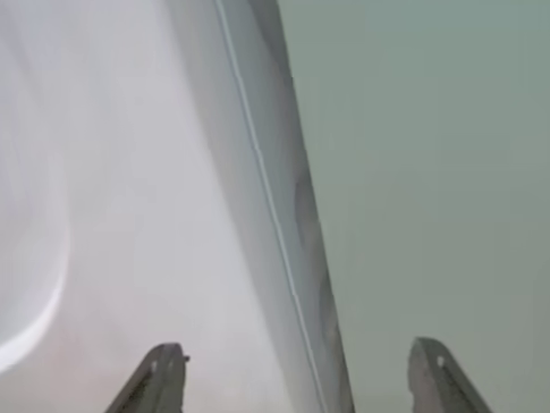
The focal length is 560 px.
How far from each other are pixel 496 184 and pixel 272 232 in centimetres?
10.6

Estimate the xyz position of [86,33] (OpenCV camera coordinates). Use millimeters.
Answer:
(-72, -65, 220)

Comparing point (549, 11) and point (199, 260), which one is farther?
point (199, 260)

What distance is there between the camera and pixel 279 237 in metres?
0.277

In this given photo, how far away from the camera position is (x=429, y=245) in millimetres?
250

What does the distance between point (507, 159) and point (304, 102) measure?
83 millimetres

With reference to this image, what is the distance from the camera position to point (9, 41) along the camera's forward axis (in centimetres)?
24.9

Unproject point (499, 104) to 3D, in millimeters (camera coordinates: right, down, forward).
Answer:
(84, -37, 208)

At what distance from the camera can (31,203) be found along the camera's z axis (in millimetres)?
301

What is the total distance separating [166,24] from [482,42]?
0.375 ft

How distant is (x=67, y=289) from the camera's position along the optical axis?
0.312m

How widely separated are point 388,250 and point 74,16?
163mm

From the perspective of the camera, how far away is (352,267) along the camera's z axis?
26.7cm

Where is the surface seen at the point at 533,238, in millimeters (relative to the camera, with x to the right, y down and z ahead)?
(113, 15, 237)

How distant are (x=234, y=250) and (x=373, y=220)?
0.229 ft

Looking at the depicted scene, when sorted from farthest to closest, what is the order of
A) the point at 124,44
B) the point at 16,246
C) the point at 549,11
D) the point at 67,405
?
1. the point at 67,405
2. the point at 16,246
3. the point at 124,44
4. the point at 549,11

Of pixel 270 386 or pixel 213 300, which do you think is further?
pixel 270 386

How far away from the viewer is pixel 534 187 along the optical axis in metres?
0.223

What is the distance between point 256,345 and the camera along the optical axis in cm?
30.9

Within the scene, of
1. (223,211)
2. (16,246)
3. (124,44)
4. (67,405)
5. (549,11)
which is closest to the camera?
(549,11)

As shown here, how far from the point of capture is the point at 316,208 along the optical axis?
0.908ft

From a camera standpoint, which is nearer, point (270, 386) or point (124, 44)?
point (124, 44)

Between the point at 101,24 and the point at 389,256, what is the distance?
156mm
